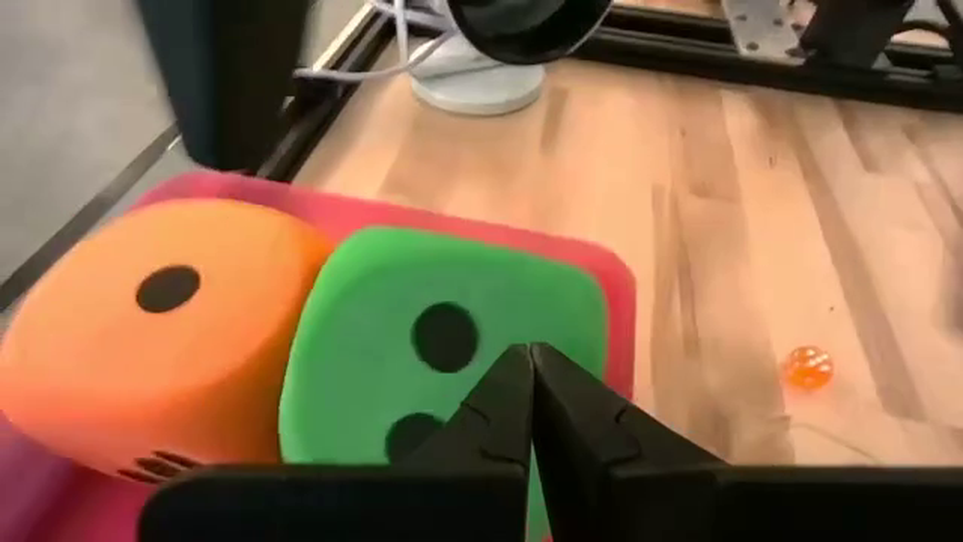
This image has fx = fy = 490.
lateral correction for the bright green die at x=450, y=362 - Left
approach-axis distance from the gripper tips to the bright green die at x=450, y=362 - 1.3 cm
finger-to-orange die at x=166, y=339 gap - 9.8 cm
